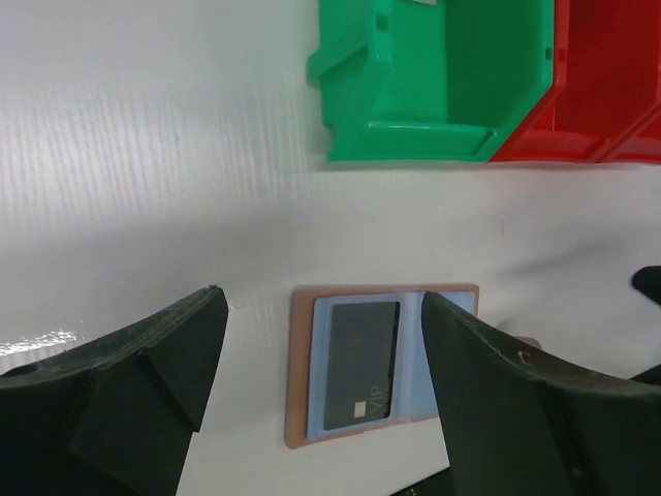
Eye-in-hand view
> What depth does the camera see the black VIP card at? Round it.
28 centimetres.
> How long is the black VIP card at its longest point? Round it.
9 centimetres.
